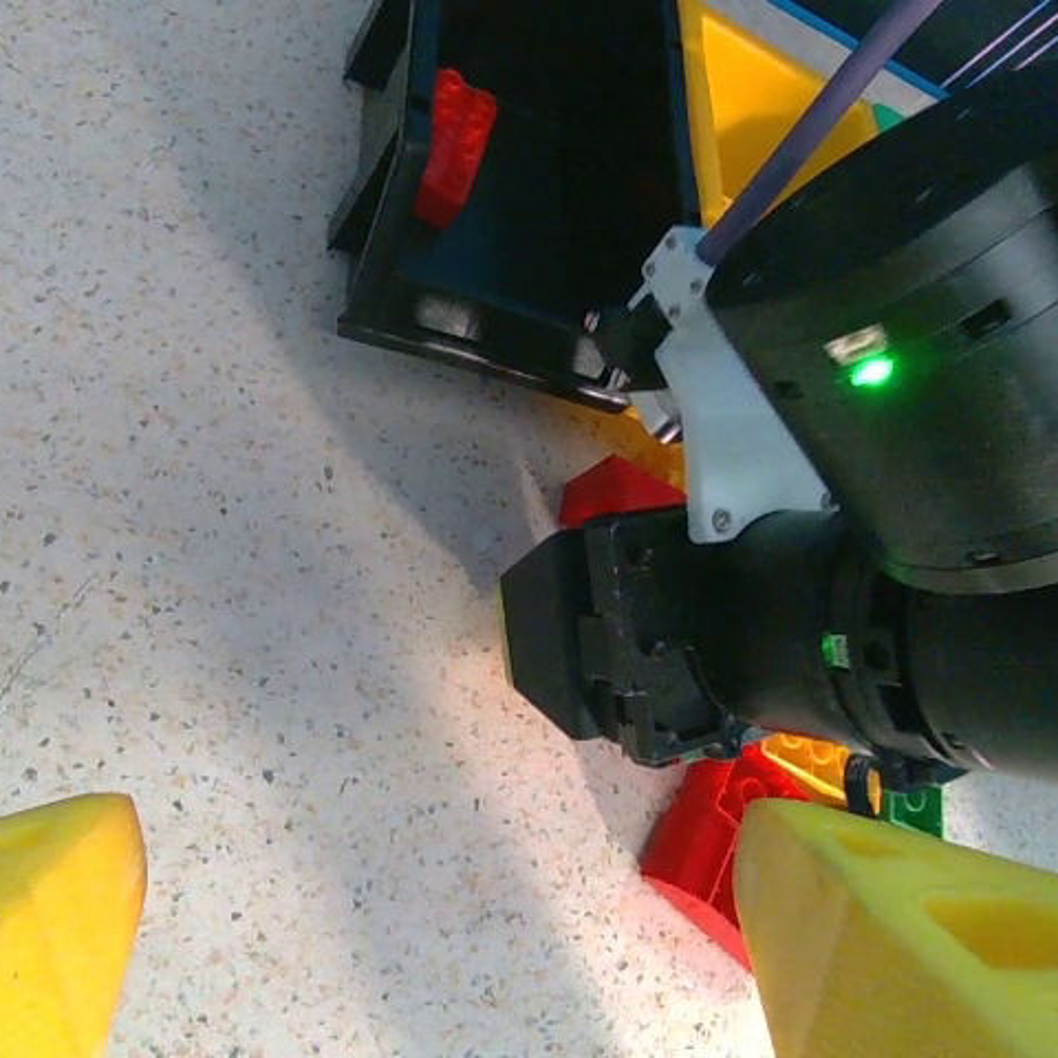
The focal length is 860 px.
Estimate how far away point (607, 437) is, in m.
0.37
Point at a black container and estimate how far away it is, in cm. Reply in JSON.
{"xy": [543, 210], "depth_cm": 39.2}
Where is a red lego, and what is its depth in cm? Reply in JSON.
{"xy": [457, 148], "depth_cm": 34.8}
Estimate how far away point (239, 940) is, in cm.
24.4
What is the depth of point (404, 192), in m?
0.27
